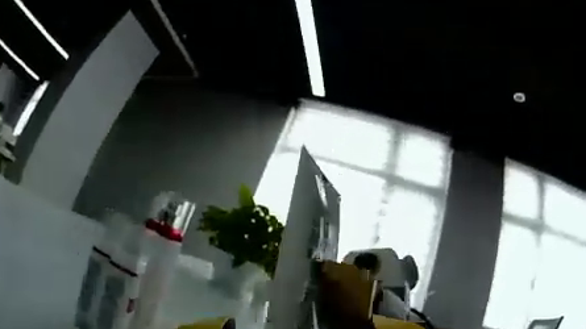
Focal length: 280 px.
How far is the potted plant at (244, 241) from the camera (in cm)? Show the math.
Real span ≈ 27.6 cm
Opposite edges: (230, 209), (262, 279)
Apparent span = √((262 − 230)² + (279 − 209)²) = 77 px
Distance = focal length × real span / apparent span = 280 × 27.6 / 77 = 100.4 cm
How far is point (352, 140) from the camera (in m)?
2.651
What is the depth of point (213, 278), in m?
0.959
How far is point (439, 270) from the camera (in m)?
2.051
